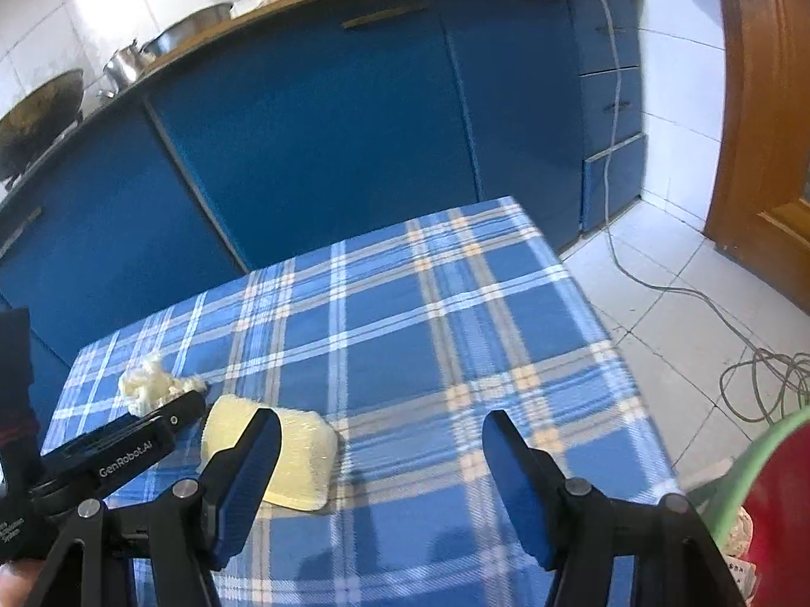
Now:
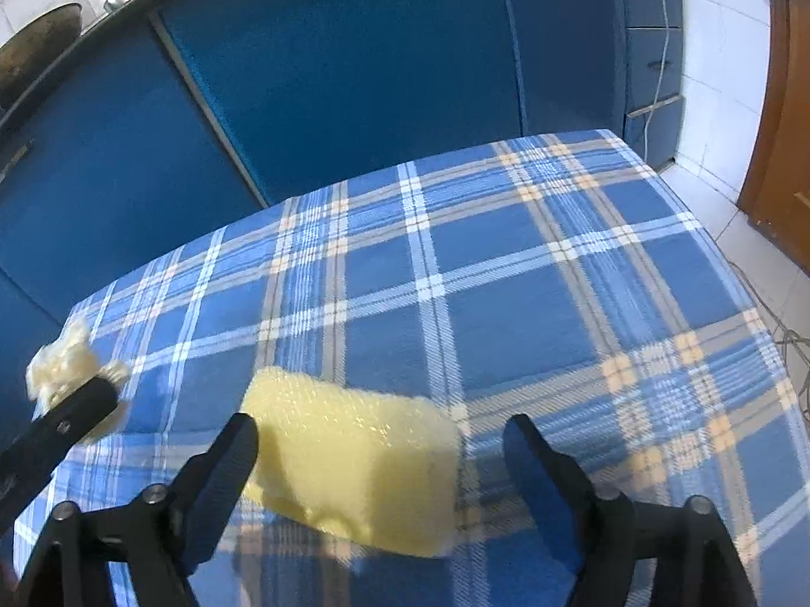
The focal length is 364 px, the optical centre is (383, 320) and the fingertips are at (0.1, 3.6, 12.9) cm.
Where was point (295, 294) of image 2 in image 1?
[252, 346]
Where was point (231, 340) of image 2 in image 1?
[207, 378]
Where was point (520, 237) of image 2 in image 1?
[407, 301]
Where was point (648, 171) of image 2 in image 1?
[531, 231]
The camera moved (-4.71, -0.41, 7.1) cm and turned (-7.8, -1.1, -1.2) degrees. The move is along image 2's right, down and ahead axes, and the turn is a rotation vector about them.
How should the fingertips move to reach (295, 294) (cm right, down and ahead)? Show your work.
Same point in image 1: (252, 346)
Lens distortion: too large to triangulate
Estimated depth ≈ 19.3 cm
Right of the camera = (x − centre x) × depth ÷ focal length = (295 − 383) × 19.3 ÷ 364 = -4.7 cm
Down from the camera = (y − centre y) × depth ÷ focal length = (294 − 320) × 19.3 ÷ 364 = -1.4 cm
Offset = (right, down, depth) − fingertips = (-4.7, -1.4, 19.3) − (0.1, 3.6, 12.9) = (-4.8, -5.0, 6.4) cm
Between the fingers? no
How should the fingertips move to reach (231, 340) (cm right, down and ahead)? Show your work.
Same point in image 1: (207, 378)
Lens distortion: too large to triangulate
Estimated depth ≈ 18.9 cm
Right of the camera ≈ -8.4 cm
Down from the camera ≈ 1.1 cm
Offset = (right, down, depth) − fingertips = (-8.4, 1.1, 18.9) − (0.1, 3.6, 12.9) = (-8.5, -2.5, 6.0) cm
Between the fingers? no
